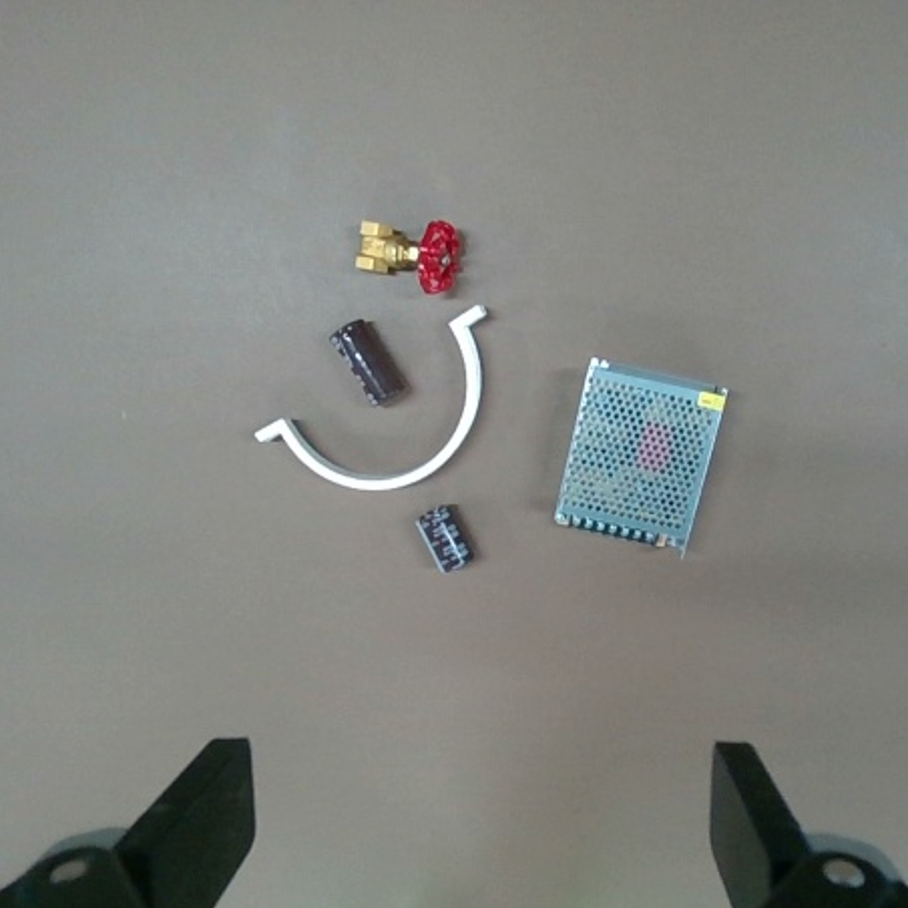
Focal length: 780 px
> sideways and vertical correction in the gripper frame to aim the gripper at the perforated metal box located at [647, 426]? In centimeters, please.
9.4 to the right; 7.3 up
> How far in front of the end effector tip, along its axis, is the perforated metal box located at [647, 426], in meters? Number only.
0.406
